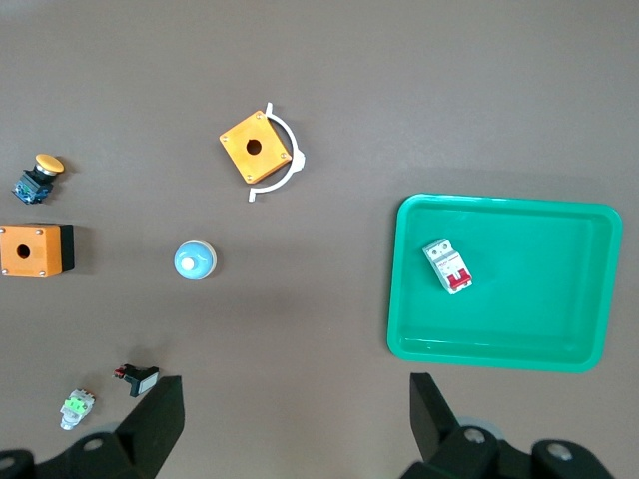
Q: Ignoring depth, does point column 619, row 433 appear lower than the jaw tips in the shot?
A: yes
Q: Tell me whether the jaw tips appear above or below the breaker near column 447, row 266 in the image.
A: below
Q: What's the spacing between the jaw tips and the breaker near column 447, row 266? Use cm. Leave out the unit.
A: 43.4
